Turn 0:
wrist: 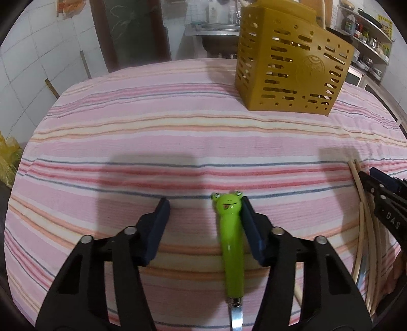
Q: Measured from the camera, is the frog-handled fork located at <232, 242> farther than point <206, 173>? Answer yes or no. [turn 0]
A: No
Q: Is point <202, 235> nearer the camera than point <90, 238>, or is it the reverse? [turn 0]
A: Point <90, 238>
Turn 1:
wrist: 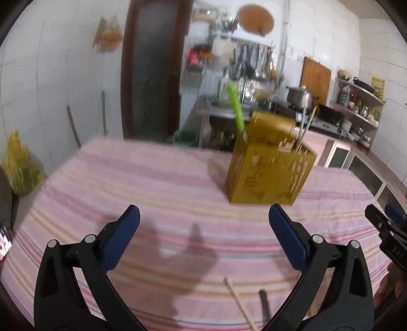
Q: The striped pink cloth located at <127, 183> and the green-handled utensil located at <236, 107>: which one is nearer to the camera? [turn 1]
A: The green-handled utensil
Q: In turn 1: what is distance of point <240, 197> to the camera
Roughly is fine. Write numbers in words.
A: Twenty-nine centimetres
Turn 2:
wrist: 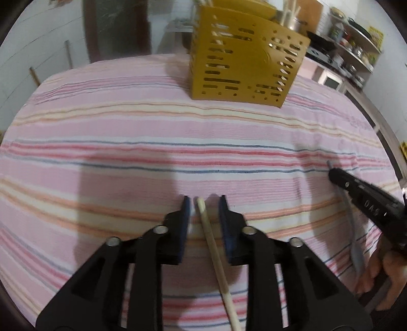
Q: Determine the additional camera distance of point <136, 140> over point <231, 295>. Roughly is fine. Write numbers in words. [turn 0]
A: Eight centimetres
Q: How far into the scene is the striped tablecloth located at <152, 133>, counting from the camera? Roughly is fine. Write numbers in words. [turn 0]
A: Sixteen centimetres
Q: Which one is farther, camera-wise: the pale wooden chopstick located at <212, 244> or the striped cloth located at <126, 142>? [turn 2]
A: The striped cloth
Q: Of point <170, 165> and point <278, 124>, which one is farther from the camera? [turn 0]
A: Point <278, 124>
